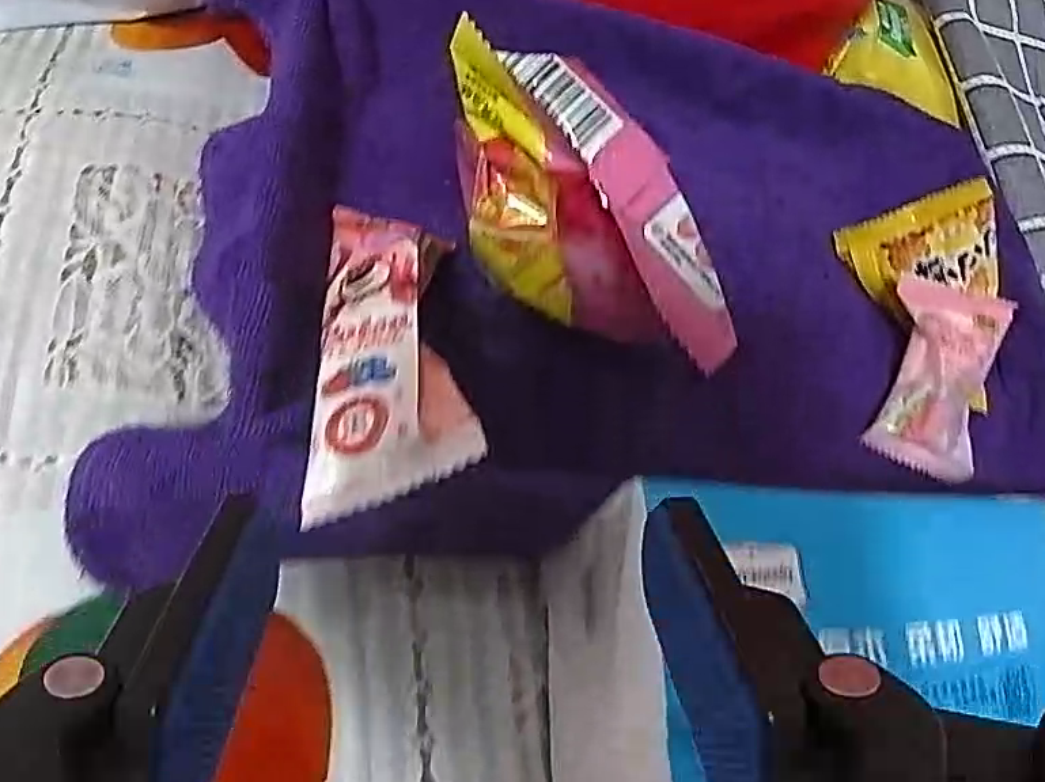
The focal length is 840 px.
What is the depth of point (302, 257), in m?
0.215
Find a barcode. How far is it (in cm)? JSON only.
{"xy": [583, 116], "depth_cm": 20.6}
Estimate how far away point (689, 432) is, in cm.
24.7
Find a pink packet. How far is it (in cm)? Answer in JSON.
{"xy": [923, 428], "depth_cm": 25.7}
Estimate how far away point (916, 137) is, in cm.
35.2
